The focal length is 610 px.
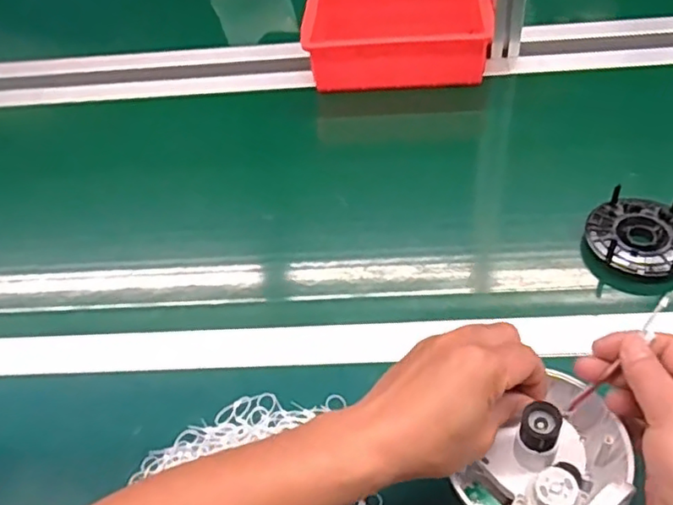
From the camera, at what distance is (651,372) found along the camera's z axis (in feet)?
1.12

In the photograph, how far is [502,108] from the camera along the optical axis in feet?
2.87

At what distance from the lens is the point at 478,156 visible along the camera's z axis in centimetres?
92.2

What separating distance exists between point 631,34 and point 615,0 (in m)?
0.41

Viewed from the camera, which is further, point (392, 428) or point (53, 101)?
point (53, 101)

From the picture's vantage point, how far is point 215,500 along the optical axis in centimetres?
31.1

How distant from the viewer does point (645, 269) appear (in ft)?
1.79

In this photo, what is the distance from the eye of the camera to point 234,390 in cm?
52.0

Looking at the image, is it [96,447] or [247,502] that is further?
[96,447]

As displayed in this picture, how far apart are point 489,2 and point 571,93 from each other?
166 millimetres

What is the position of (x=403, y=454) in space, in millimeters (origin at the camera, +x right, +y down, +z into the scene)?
(38, 113, 336)

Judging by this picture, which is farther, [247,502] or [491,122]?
[491,122]

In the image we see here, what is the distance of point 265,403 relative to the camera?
0.51 metres

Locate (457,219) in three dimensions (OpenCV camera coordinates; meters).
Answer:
(0.206, -0.056, 1.020)

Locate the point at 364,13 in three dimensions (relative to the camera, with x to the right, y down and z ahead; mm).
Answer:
(42, -343, 881)

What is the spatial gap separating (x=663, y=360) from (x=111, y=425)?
0.42 m

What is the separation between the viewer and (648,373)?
0.34m

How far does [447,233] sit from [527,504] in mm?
710

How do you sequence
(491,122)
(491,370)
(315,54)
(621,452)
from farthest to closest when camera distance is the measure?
(491,122)
(315,54)
(621,452)
(491,370)

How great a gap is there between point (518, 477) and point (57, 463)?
35.9 centimetres

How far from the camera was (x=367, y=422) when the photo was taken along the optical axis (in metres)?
0.34

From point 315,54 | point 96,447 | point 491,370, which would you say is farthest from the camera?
point 315,54
